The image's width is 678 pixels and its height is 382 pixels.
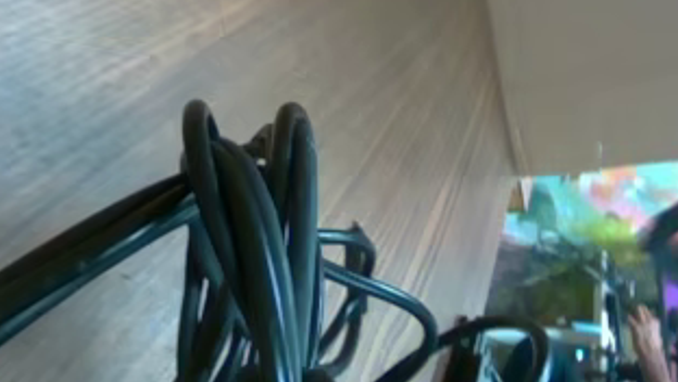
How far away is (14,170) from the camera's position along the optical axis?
0.19m

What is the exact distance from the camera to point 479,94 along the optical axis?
0.75 m

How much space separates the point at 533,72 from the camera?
33.41 inches

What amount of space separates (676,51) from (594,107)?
0.351ft

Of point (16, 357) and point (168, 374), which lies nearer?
point (16, 357)

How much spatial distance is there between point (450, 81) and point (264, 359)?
1.928ft

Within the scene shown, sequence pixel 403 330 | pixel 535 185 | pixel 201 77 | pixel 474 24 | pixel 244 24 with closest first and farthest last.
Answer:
pixel 201 77 → pixel 244 24 → pixel 403 330 → pixel 474 24 → pixel 535 185

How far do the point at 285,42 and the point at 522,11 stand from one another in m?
0.54

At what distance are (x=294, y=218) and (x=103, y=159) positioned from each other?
145mm

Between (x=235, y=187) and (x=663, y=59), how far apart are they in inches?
31.70

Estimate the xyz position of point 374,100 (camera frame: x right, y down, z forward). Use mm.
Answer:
(23, -60, 465)

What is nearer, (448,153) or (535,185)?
(448,153)

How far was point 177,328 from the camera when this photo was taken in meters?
0.26

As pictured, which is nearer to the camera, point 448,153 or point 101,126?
point 101,126

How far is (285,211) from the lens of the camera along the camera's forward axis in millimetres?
101

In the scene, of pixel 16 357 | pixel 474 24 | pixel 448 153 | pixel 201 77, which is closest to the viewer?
pixel 16 357

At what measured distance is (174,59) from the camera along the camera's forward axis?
0.870 feet

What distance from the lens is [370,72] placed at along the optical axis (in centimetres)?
46.0

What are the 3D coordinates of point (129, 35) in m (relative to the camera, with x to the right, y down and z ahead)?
(-0.074, -0.054, 0.240)

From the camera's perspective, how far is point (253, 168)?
99mm

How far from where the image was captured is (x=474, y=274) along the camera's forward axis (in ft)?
2.27

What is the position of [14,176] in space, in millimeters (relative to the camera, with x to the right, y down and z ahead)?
(-91, -4, 192)

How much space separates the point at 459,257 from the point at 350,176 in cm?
24.7
